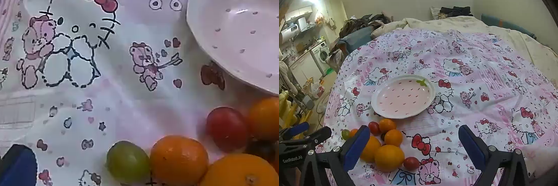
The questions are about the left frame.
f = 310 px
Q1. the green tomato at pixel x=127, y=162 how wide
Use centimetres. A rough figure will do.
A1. Maybe 4 cm.

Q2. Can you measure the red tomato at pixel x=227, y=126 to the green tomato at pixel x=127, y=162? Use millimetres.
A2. Looks like 86 mm.

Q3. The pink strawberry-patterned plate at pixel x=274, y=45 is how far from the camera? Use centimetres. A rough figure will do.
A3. 33 cm, roughly.

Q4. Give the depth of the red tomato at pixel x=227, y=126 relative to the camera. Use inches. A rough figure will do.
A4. I'd estimate 10 in.

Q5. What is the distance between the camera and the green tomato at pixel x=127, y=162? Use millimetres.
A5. 212 mm from the camera.

